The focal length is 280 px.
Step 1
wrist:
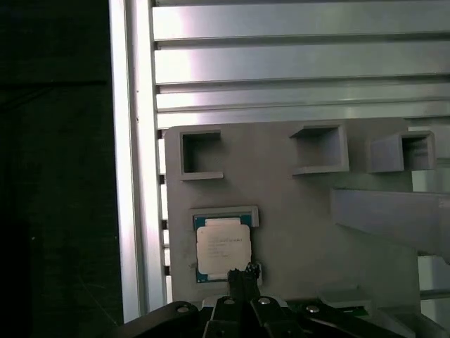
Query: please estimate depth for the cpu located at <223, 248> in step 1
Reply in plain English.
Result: 0.224 metres or so.
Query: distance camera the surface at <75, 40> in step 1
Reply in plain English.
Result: About 1.078 metres from the camera.
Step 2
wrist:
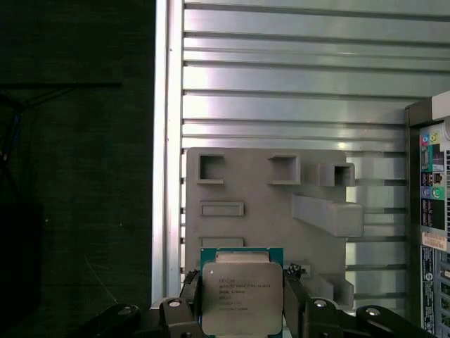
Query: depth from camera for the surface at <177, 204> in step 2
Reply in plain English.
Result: Its depth is about 0.373 metres.
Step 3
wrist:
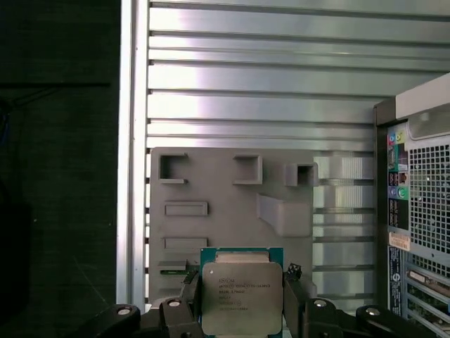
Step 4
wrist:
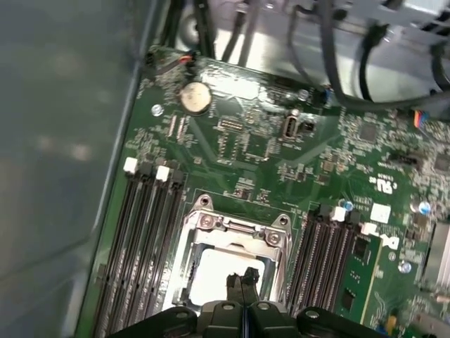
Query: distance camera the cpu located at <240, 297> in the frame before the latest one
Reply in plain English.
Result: 0.146 metres.
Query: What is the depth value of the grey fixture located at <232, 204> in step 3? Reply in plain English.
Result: I'd estimate 0.371 metres.
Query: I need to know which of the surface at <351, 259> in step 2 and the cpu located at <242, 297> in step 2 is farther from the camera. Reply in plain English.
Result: That's the surface at <351, 259> in step 2.
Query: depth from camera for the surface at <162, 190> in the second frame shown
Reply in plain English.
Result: 0.372 metres from the camera.
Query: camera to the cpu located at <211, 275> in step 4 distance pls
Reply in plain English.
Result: About 0.183 metres from the camera.
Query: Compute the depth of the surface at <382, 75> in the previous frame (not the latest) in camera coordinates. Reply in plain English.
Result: About 0.392 metres.
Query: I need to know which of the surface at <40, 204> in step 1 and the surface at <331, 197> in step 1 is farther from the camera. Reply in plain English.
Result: The more distant is the surface at <40, 204> in step 1.
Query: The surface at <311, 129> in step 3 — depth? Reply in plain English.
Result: Maybe 0.386 metres.
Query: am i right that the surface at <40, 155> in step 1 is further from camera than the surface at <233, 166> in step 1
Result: Yes.
